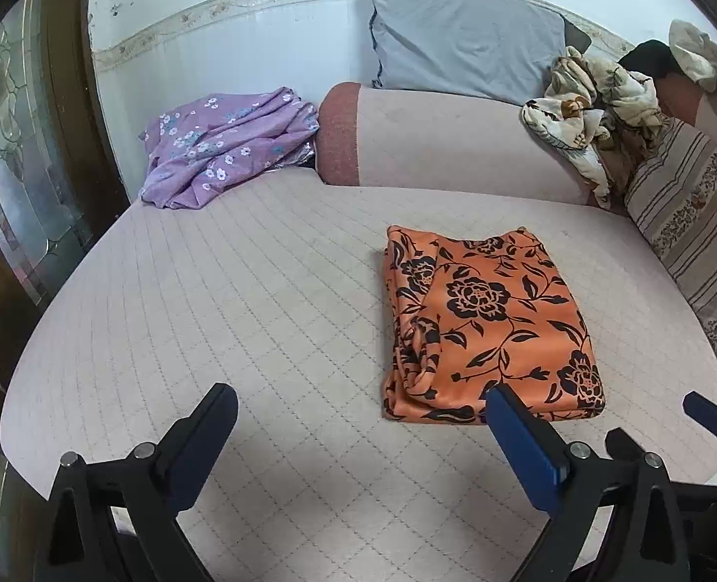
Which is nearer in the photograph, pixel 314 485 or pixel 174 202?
pixel 314 485

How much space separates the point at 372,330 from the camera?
0.32m

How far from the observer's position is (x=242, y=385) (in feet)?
0.85

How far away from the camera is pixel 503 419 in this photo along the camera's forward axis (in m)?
0.08

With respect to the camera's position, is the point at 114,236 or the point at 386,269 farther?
the point at 114,236

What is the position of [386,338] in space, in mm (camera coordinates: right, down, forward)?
(28, 49, 310)

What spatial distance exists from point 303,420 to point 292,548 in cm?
11.0

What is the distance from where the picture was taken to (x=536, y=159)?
22.28 inches

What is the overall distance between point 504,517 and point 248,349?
0.28 m

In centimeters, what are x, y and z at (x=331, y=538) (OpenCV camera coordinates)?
(-2.0, 17.6, 16.4)

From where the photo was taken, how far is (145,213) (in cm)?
56.7

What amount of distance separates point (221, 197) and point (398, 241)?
41.6 cm

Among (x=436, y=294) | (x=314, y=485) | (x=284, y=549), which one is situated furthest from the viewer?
(x=436, y=294)

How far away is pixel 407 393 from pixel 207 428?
0.18 metres

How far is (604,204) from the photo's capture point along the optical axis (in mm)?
589

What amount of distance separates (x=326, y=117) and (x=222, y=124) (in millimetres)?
245

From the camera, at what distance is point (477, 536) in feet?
0.52

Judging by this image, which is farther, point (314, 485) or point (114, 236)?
point (114, 236)

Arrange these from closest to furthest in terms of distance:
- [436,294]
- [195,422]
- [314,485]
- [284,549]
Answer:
[195,422], [284,549], [314,485], [436,294]

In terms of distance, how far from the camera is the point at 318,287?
0.37m

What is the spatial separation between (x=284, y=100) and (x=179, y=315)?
621 mm

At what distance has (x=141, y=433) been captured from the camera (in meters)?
0.21

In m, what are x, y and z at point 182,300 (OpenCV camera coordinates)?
(-0.226, 0.011, 0.346)
